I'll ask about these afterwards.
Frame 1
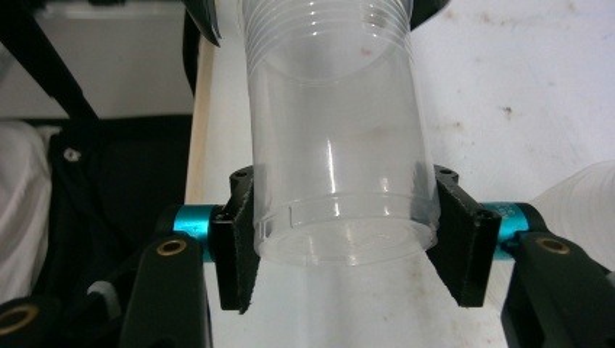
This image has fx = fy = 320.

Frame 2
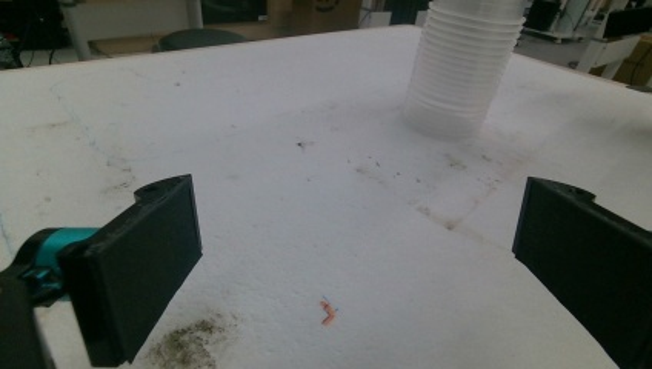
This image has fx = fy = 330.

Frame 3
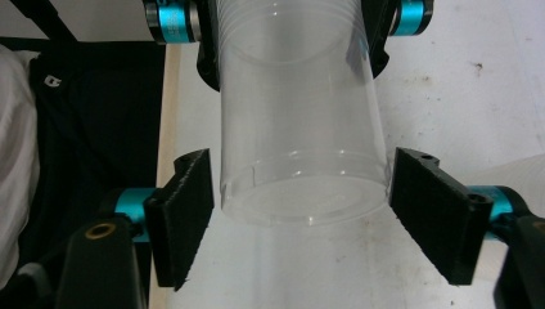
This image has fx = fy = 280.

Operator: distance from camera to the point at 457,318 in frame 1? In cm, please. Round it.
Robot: Somewhere near 20 cm.
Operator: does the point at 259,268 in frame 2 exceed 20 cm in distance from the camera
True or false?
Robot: false
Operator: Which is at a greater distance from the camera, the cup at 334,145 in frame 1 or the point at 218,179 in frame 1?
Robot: It would be the point at 218,179 in frame 1.
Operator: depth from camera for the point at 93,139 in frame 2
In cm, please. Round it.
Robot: Its depth is about 23 cm.
